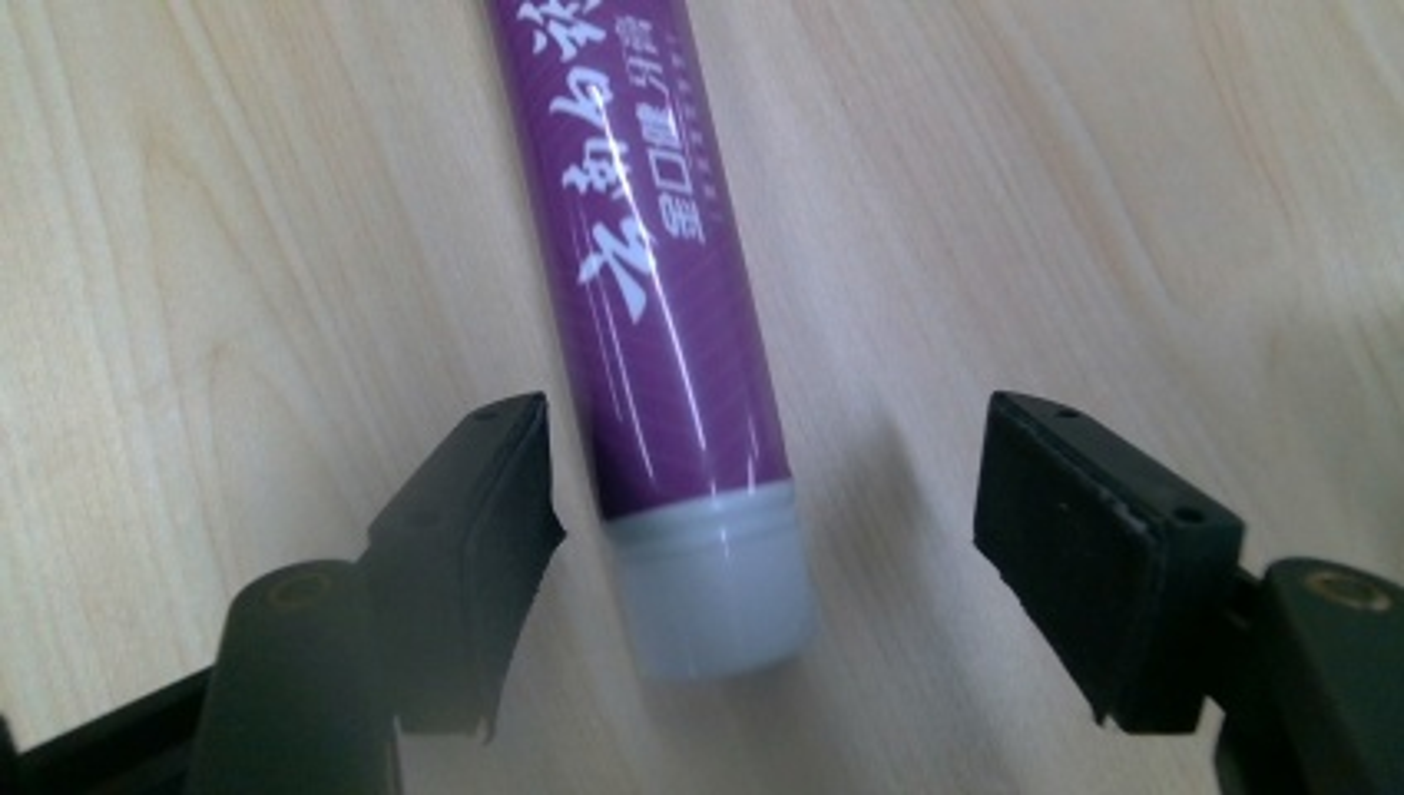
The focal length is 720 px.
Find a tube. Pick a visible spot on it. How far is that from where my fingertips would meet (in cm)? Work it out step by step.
Where the fingertips would meet: pixel (757, 438), depth ≈ 11.2 cm
Tube: pixel (663, 299), depth ≈ 9.7 cm
Ahead = object depth - fingertip depth = 9.7 - 11.2 = -1.5 cm
Right of the fingertips ≈ -1.4 cm
Down from the fingertips ≈ -2.0 cm
Distance = √(ahead² + right² + down²) = √((-1.5)² + (-1.4)² + (-2.0)²) = 2.9 cm
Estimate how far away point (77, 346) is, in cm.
12.2
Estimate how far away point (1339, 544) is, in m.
0.13
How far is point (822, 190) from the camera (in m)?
0.14
